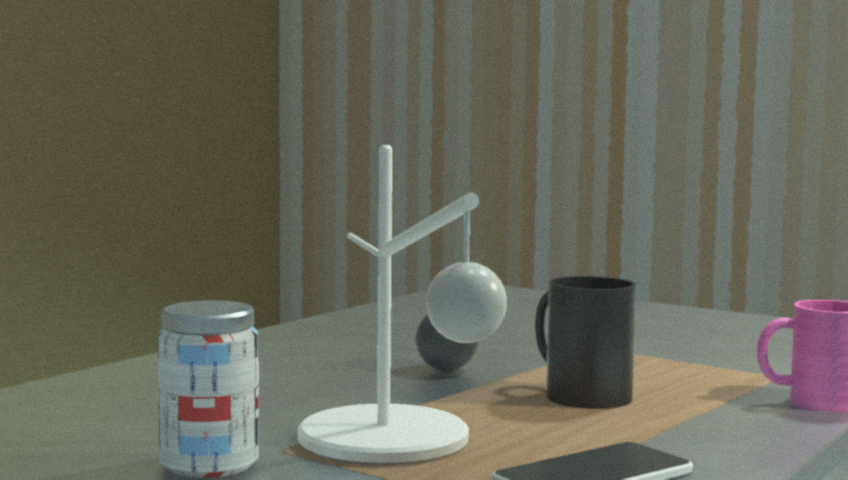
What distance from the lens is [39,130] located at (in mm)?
4242

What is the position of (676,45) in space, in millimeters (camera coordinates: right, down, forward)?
(895, -689, 4375)

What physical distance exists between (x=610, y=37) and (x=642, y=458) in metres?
3.681

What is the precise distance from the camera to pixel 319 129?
17.192 ft

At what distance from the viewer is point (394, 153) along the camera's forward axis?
16.571ft

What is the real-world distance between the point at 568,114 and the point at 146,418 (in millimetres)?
3658

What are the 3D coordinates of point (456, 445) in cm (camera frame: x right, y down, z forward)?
(2.6, 16.7, 100.5)

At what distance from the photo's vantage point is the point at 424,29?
193.62 inches

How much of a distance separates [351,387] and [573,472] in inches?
13.72

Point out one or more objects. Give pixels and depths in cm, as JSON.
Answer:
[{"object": "mug", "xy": [813, 355], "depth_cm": 116.0}, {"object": "jar", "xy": [208, 388], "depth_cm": 92.7}]

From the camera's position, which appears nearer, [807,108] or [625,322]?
[625,322]

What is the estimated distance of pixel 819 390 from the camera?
45.63 inches

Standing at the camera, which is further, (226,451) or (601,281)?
(601,281)

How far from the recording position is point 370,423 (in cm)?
104.4

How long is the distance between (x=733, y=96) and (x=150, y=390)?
11.213 ft

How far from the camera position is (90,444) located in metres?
1.024

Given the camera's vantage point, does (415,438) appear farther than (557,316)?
No

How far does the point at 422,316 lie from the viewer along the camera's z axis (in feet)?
5.303
